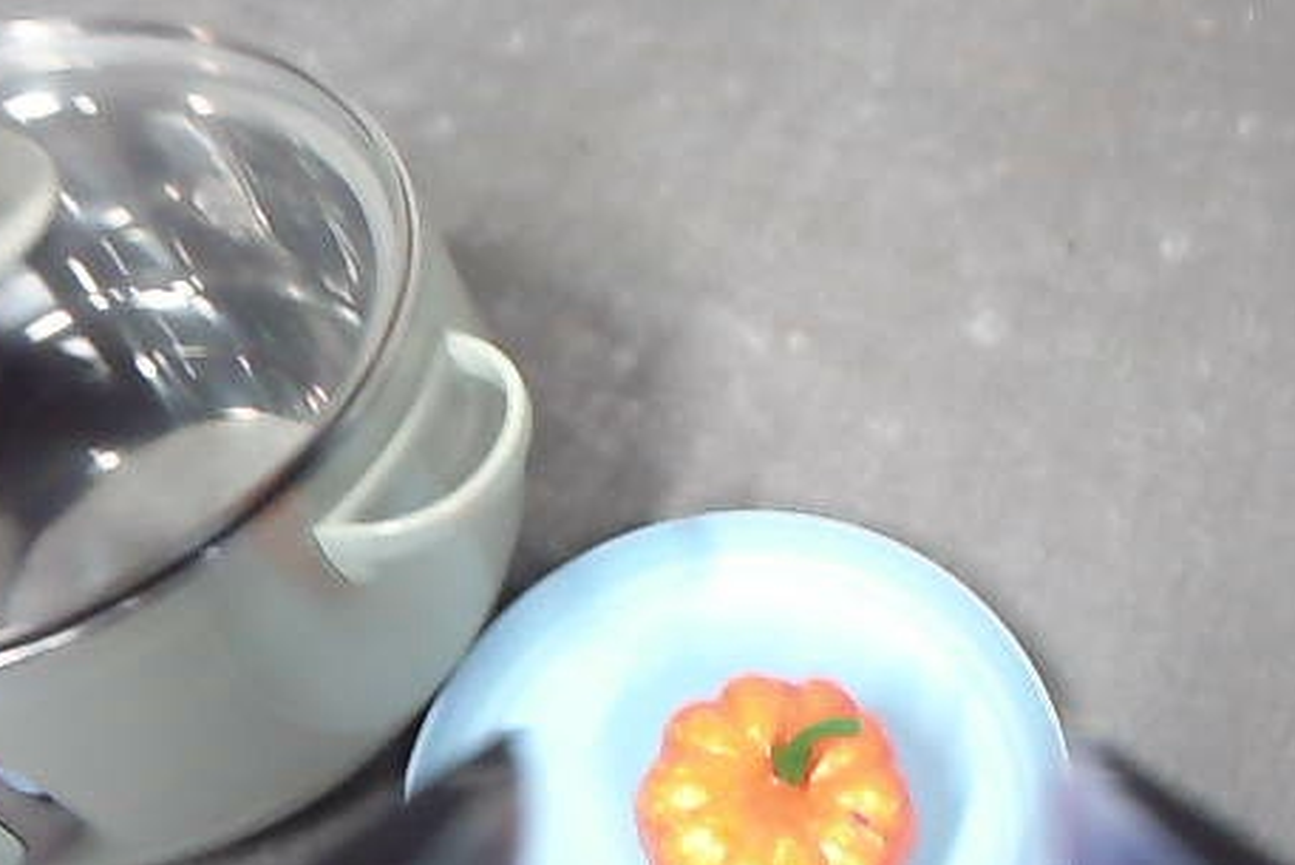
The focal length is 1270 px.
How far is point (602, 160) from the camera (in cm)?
57.4
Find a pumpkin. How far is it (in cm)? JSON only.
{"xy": [777, 821], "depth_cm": 33.9}
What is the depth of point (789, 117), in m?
0.58
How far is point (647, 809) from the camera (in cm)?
34.7
